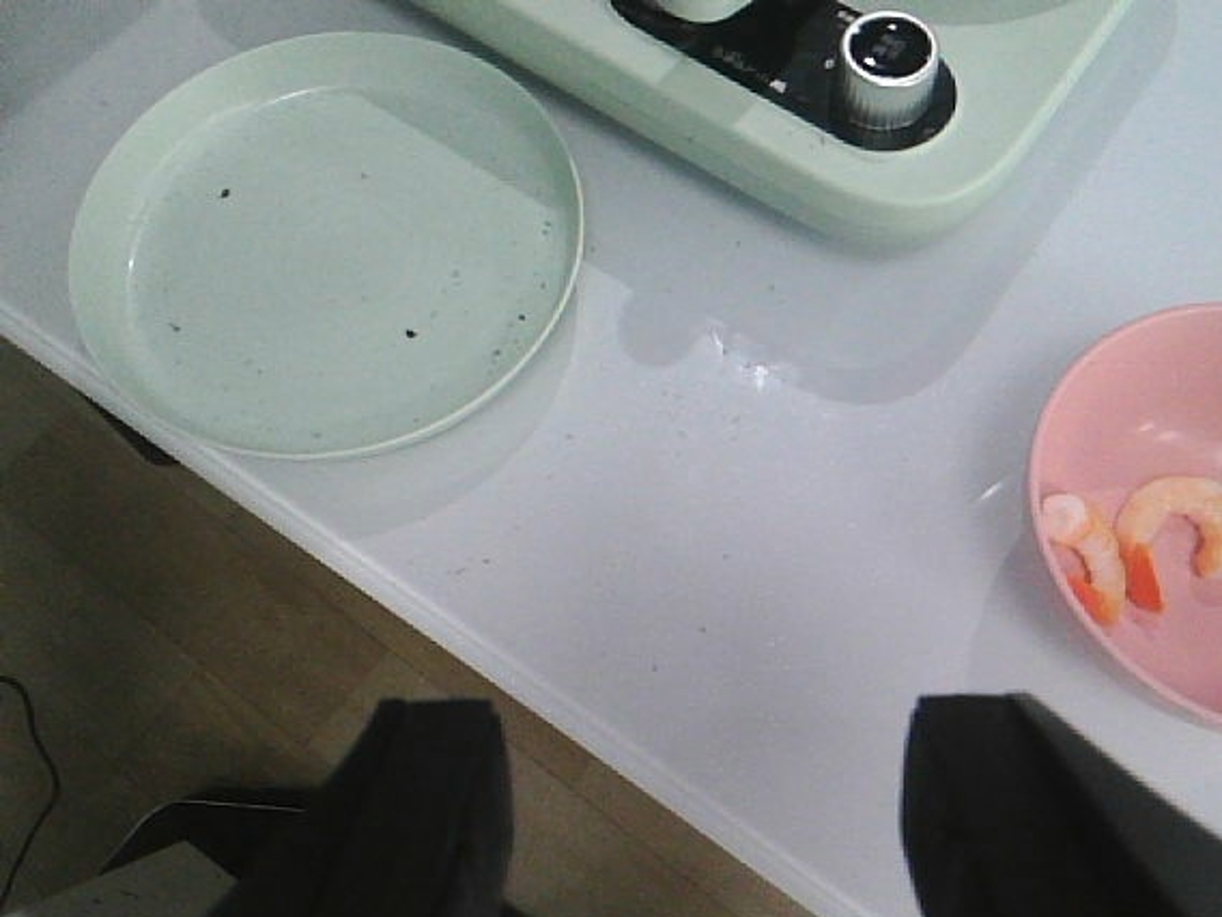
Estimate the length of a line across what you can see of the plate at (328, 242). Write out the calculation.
True size ≈ 18.5 cm
Opposite edges: (72, 245), (579, 245)
Apparent size = 579 − 72 = 507 px
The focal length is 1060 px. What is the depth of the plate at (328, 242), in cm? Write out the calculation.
Distance from the camera = focal length × true size ÷ apparent size = 1060 × 18.5 ÷ 507 = 38.7 cm
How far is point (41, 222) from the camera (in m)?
0.419
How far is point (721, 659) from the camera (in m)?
0.354
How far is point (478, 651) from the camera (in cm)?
35.5
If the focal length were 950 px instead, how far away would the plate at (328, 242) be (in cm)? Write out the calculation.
Distance from the camera = focal length × true size ÷ apparent size = 950 × 18.5 ÷ 507 = 34.7 cm
